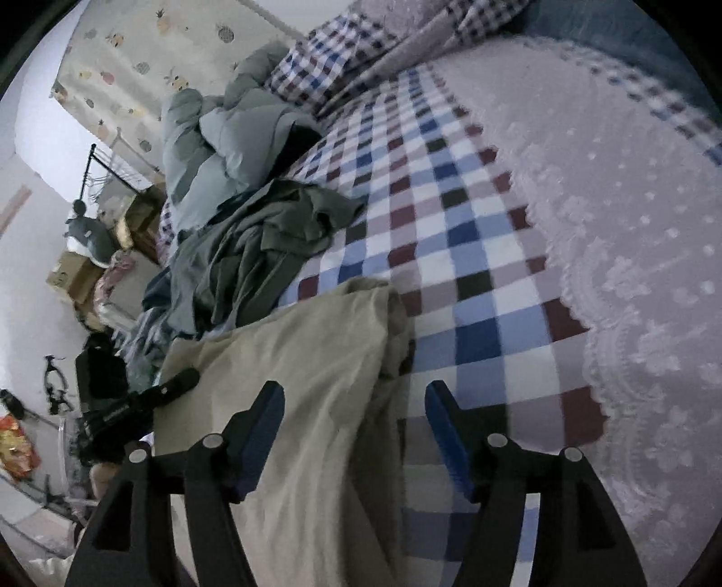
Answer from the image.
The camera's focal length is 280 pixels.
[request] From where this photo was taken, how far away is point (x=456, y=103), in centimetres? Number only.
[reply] 25.8
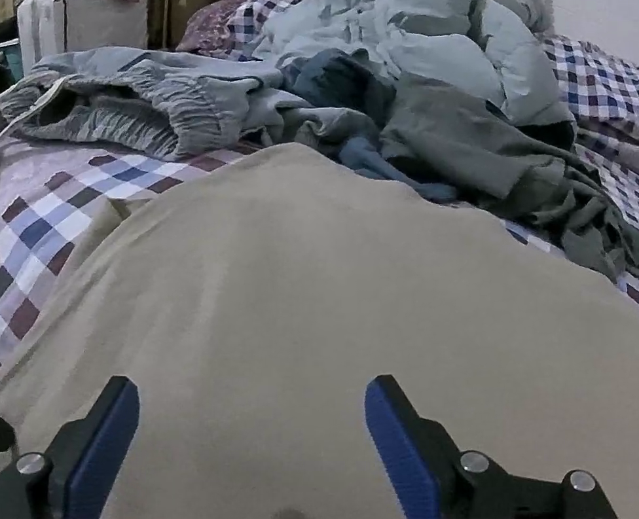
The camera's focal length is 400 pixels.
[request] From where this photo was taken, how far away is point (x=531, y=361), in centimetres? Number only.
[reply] 18.2
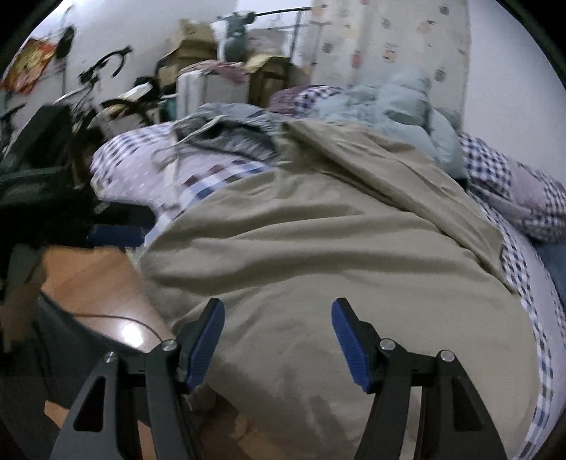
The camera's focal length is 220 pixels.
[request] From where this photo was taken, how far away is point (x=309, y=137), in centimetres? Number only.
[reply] 31.3
